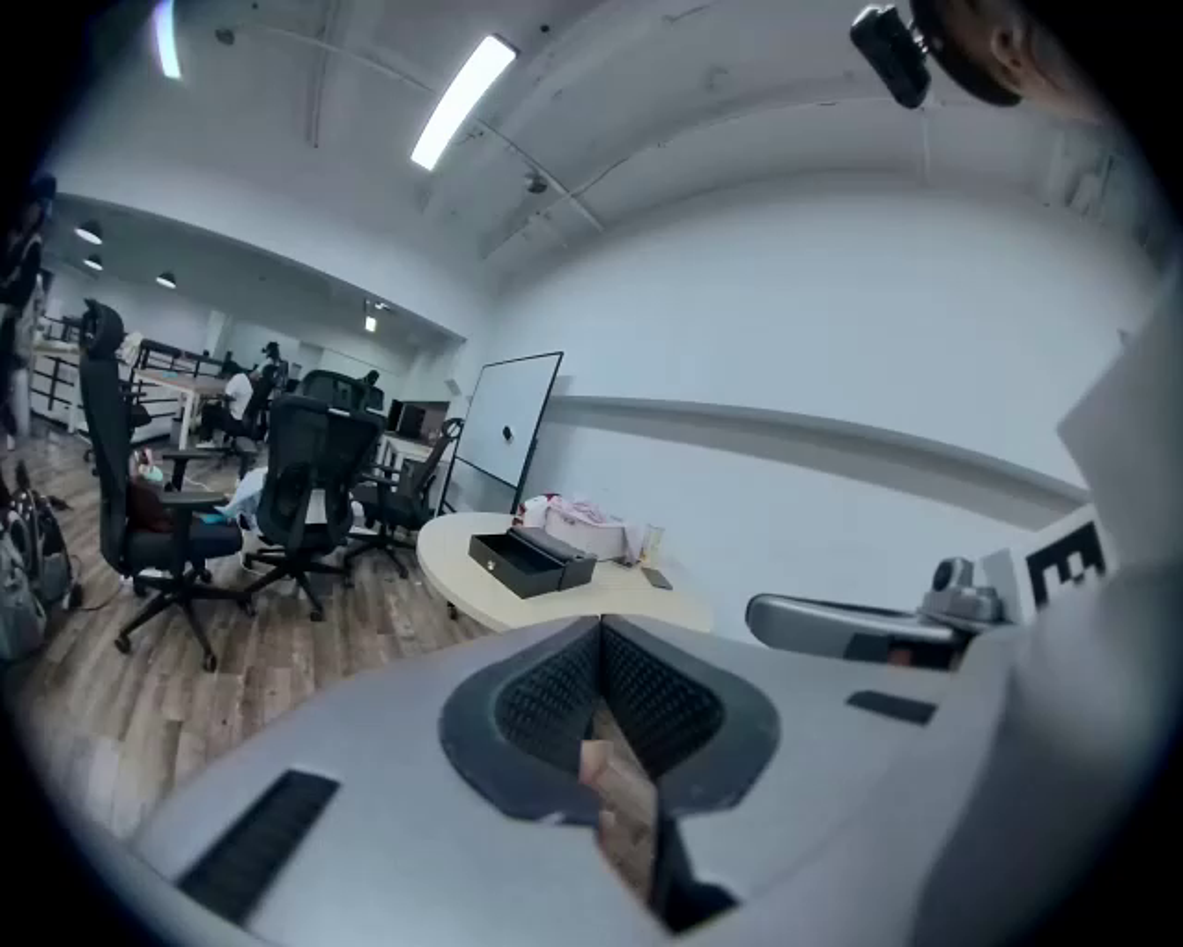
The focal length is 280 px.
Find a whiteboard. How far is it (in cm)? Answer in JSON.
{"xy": [511, 393], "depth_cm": 193.3}
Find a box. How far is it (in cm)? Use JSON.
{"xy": [531, 563], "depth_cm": 72.8}
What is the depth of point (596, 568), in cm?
90.7
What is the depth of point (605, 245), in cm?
187.9
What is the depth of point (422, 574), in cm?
173.6
